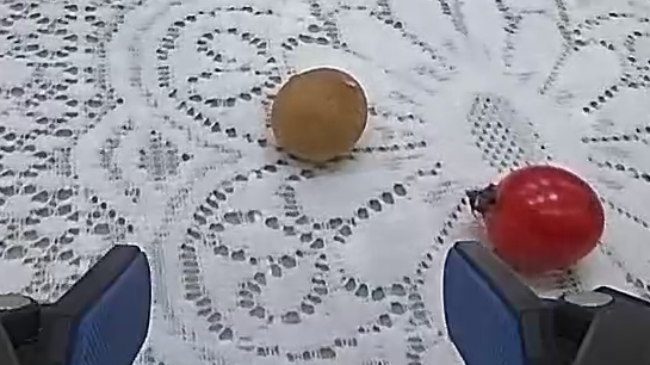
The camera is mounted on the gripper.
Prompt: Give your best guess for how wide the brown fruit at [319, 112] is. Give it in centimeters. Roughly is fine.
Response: 3 centimeters.

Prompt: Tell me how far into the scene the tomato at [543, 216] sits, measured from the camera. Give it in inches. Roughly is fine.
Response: 9 inches.

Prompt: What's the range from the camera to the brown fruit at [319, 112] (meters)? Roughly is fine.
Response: 0.25 meters.

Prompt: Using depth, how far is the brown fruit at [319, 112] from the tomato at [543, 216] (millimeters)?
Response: 68 millimeters.

